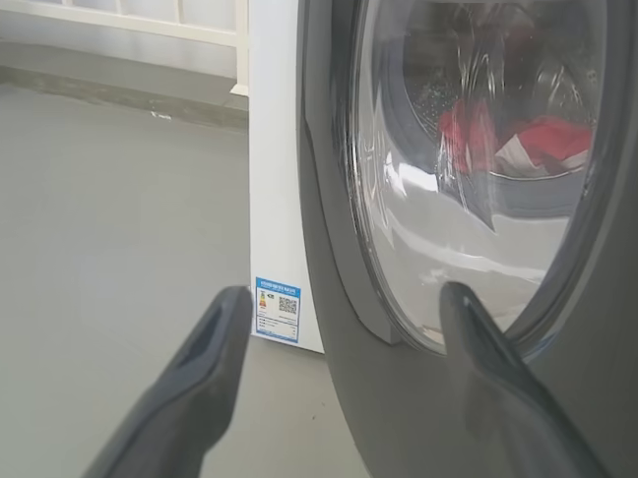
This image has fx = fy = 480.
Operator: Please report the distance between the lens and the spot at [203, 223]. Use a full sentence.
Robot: Judging by eye, the spot at [203, 223] is 975 mm from the camera.
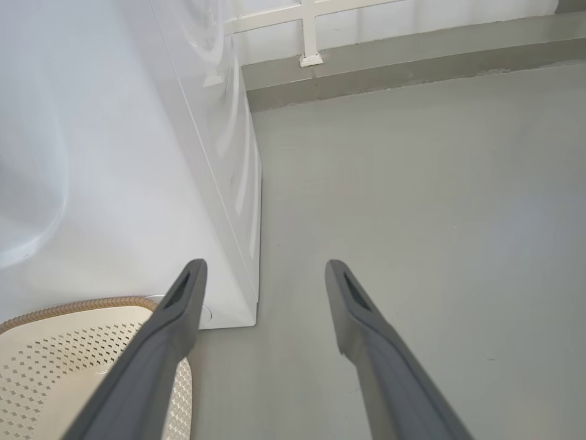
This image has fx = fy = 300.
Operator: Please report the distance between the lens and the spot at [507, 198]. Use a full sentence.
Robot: Judging by eye, the spot at [507, 198] is 563 mm from the camera.
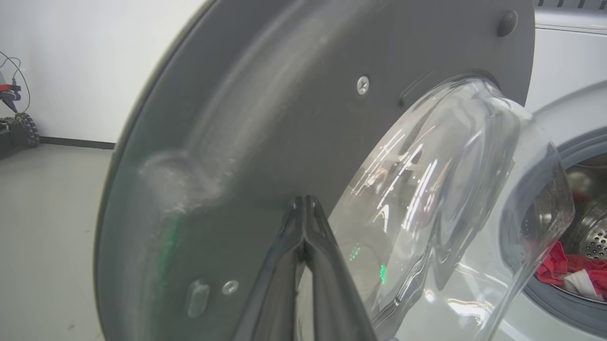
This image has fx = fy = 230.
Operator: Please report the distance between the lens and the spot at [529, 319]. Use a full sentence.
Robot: Judging by eye, the spot at [529, 319] is 377 mm from the camera.
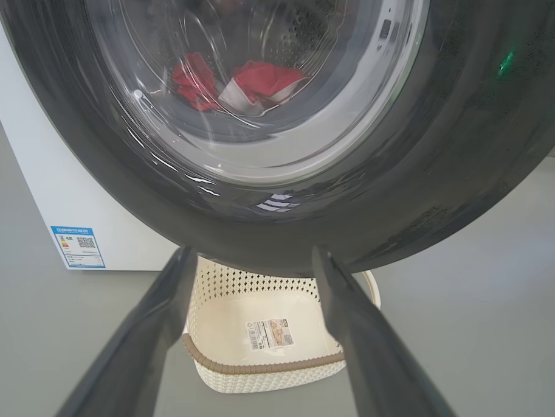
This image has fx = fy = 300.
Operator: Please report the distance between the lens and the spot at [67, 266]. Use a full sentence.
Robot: Judging by eye, the spot at [67, 266] is 532 mm from the camera.
